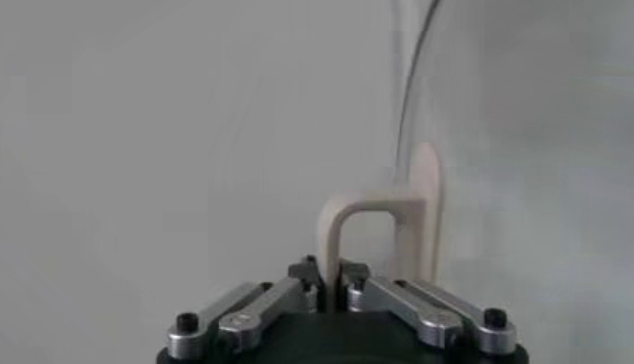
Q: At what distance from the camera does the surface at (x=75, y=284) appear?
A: Roughly 24.4 inches
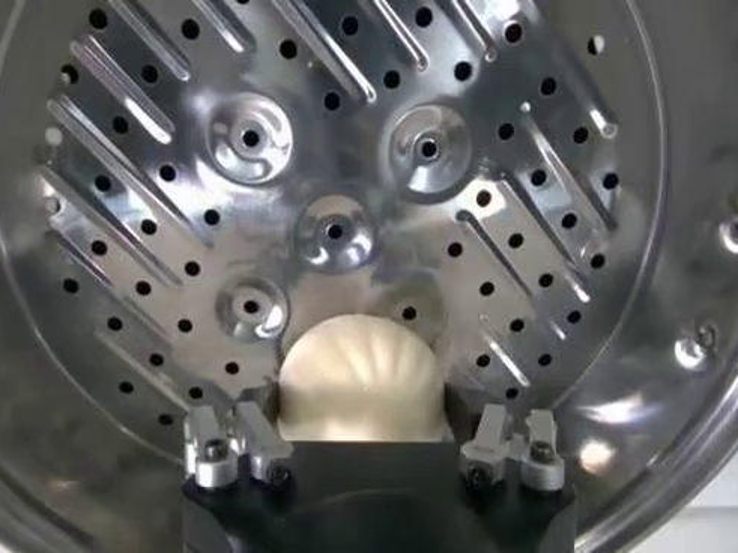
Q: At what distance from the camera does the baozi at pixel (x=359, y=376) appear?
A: Roughly 8.6 inches
